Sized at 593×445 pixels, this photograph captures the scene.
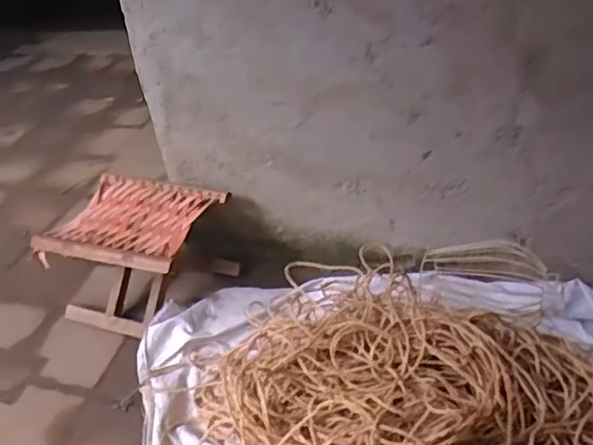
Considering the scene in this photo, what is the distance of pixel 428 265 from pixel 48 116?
1.669 meters

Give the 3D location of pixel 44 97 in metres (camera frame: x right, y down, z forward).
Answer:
(-1.039, -0.514, 2.436)

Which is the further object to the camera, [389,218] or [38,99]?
[38,99]

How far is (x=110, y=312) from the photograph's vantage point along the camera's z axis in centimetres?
129.1

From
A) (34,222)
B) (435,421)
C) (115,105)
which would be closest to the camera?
(435,421)

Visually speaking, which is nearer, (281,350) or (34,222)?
(281,350)

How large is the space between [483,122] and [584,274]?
0.443m

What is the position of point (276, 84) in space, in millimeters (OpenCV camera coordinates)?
(-39, -267, 1145)

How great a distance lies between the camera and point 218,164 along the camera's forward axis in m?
1.300

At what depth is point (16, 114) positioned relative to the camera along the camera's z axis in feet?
7.652

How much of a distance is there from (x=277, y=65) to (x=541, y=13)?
1.519 feet

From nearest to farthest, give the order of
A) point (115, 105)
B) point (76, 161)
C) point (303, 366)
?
point (303, 366), point (76, 161), point (115, 105)

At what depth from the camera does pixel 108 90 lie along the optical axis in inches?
94.19

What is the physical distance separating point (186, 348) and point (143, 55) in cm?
59.3

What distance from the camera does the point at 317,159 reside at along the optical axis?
4.072ft

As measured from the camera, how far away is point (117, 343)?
126.5 cm

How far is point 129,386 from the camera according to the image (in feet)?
3.840

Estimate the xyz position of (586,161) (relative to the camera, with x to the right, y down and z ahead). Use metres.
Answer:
(0.536, -0.112, 1.090)

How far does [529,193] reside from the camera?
1.163m

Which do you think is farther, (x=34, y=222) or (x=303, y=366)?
(x=34, y=222)

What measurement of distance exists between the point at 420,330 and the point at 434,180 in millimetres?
325

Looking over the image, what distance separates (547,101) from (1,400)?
46.69 inches

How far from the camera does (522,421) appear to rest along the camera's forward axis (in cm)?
96.3
